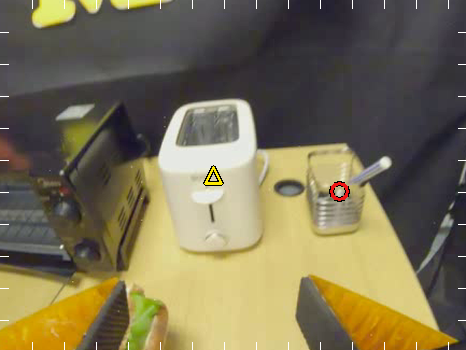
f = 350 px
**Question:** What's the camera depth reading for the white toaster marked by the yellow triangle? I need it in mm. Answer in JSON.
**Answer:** {"estimate_mm": 426}

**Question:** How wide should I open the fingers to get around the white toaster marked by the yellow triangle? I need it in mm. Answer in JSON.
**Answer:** {"estimate_mm": 134}

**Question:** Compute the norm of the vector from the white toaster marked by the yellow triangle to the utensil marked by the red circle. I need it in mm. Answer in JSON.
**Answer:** {"estimate_mm": 197}

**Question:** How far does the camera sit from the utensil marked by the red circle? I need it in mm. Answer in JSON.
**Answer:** {"estimate_mm": 476}

